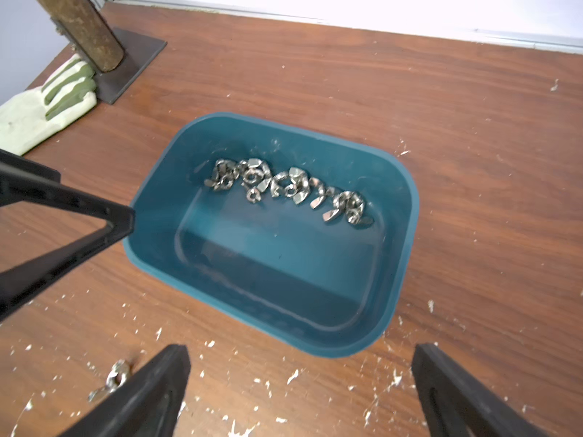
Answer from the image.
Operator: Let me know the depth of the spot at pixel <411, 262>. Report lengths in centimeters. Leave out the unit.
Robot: 24.5
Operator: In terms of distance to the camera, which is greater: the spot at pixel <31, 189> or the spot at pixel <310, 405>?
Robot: spot at pixel <310, 405>
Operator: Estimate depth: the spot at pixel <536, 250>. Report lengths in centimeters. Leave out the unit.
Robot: 23.5
